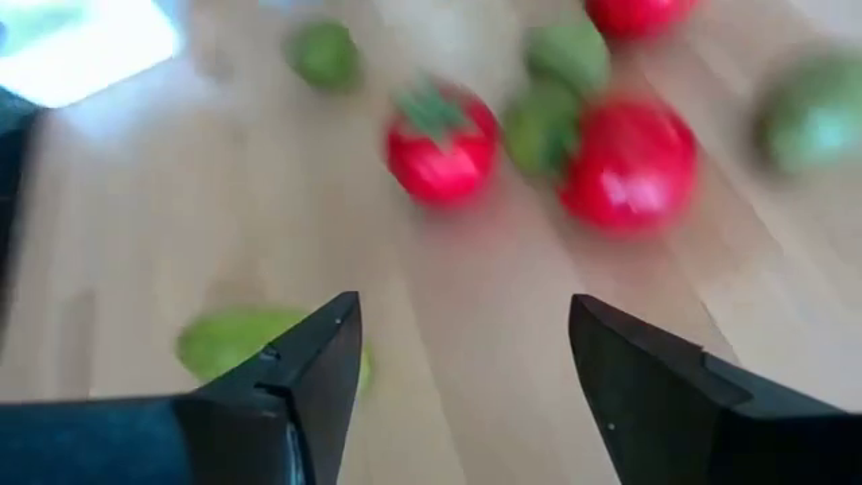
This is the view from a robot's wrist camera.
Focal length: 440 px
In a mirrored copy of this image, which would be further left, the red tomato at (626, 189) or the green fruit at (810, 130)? the green fruit
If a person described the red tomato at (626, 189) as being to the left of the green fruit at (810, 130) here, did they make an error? no
